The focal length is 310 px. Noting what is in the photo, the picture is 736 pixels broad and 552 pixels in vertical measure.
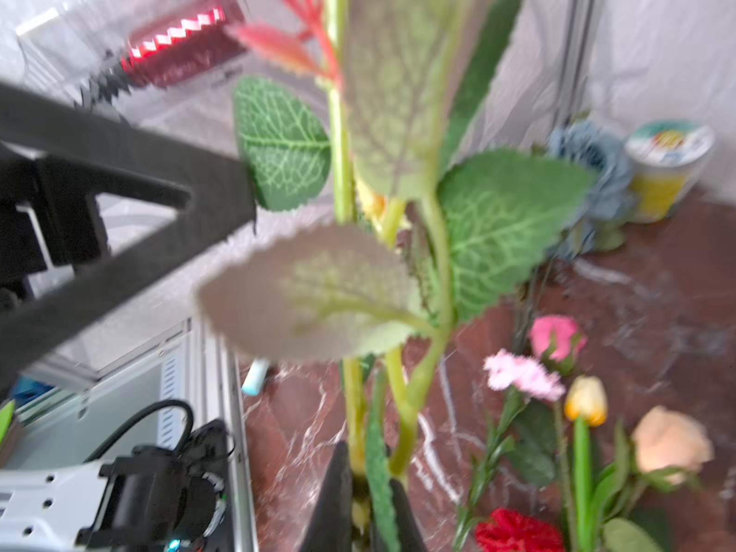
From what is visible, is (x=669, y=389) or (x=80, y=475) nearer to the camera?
(x=80, y=475)

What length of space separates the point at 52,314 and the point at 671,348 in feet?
1.602

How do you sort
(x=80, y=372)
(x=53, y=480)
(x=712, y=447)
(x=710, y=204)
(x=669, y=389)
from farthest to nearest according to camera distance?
(x=80, y=372) > (x=710, y=204) > (x=669, y=389) > (x=712, y=447) > (x=53, y=480)

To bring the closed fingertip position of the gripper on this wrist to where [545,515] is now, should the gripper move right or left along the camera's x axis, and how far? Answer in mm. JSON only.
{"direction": "right", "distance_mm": 174}

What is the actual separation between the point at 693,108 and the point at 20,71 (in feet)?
2.611

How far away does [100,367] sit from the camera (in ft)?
1.951

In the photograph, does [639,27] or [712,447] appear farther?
[639,27]

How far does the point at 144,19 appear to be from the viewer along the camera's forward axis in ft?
1.023

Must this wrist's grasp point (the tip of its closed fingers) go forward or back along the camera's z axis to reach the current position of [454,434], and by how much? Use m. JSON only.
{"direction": "forward", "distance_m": 0.266}

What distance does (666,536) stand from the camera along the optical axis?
10.84 inches

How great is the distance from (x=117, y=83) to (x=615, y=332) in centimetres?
58.4

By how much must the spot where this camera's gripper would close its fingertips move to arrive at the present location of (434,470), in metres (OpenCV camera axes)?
(0.075, 0.151, 0.253)

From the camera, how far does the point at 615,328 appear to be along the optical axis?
372 millimetres

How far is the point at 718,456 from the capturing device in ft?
0.962

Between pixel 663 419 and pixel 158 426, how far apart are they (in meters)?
0.639

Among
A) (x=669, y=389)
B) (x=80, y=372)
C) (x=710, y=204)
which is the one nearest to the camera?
(x=669, y=389)

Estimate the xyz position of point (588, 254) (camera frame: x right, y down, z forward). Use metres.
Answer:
(0.297, -0.027, 0.428)

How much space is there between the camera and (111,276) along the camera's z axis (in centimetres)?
6.4

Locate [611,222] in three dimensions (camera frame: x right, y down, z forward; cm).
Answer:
(29.9, -6.1, 39.2)

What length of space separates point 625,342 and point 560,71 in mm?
433

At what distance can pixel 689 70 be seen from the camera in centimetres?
41.1

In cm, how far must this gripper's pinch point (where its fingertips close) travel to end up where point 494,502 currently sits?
30.8

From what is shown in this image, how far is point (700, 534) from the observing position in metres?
0.271

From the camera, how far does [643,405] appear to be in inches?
12.88

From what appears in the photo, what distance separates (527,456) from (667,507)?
0.113 meters

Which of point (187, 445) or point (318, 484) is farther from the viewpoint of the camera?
point (187, 445)

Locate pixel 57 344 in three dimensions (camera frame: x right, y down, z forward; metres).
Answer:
(-0.061, 0.013, 0.059)
